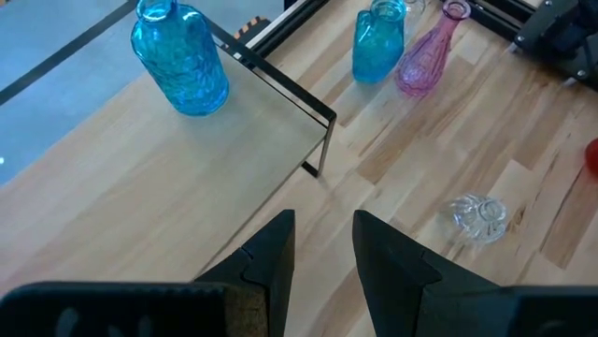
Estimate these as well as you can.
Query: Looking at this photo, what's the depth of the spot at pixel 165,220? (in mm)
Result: 275mm
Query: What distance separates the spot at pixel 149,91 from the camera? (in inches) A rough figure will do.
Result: 13in
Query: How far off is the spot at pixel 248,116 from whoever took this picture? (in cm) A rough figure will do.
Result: 31cm
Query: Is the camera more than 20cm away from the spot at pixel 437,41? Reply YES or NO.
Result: YES
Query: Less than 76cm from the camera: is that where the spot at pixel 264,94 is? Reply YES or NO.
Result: YES
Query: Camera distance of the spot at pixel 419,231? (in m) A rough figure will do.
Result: 0.42m
